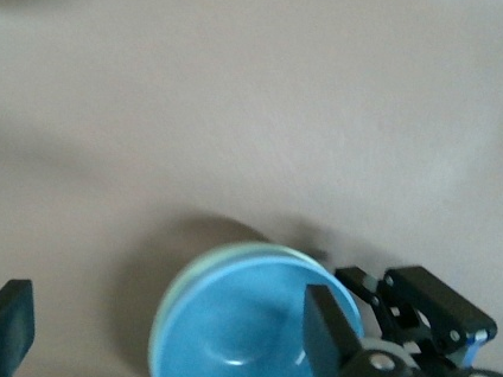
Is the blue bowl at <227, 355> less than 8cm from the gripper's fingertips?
No
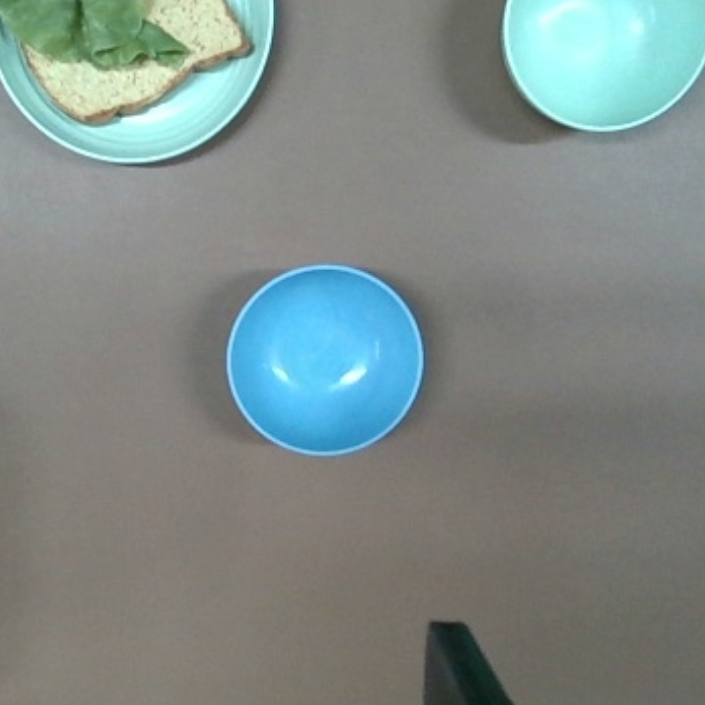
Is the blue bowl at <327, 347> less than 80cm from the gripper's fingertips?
Yes
